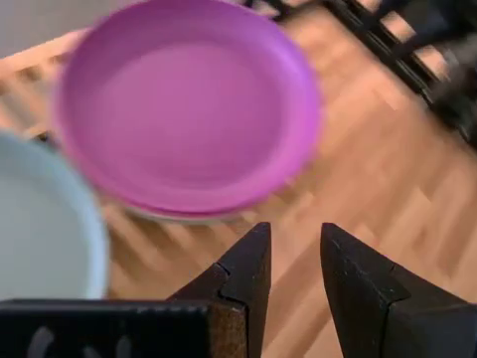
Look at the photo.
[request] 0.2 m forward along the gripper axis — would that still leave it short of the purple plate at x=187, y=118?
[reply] Nope.
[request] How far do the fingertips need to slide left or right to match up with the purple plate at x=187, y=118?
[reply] 7.6 cm to the left.
